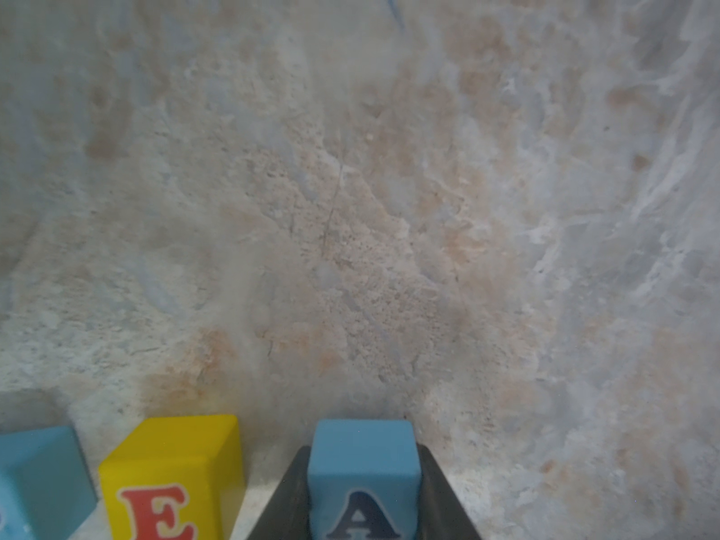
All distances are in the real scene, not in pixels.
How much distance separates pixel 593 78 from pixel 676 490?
131 mm

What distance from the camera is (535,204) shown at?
0.083 m

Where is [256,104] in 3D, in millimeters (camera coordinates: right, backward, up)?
(-26, -77, 38)

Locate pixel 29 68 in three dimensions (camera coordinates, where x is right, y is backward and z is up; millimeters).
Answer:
(-77, -74, 44)

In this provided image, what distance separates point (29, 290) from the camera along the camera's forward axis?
0.271 feet

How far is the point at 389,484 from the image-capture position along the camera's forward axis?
73 mm

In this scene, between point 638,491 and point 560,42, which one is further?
point 638,491

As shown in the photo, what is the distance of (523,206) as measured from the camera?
8.3 cm

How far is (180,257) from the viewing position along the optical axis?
8.2cm

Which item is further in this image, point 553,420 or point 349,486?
point 553,420

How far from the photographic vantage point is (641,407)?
0.312 feet

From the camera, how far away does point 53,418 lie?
0.294 feet

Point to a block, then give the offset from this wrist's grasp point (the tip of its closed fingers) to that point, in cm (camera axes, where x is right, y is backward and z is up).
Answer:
[360, 472], offset (-0.2, 2.0, 0.6)

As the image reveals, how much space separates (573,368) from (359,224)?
0.079m

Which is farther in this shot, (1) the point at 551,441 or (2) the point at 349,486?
(1) the point at 551,441

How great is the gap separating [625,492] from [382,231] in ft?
0.396

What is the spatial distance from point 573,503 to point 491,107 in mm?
124

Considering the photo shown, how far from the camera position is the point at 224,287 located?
0.084 metres
